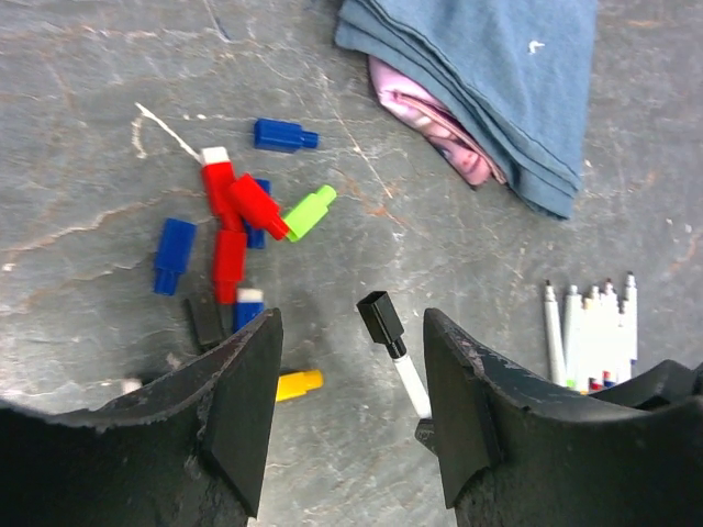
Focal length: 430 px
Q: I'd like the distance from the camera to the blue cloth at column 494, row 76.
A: Approximately 10.5 in.
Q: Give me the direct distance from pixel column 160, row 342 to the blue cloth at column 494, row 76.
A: Close to 9.6 in.
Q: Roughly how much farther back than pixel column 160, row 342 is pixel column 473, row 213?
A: About 4.4 in.
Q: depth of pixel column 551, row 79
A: Close to 11.9 in.
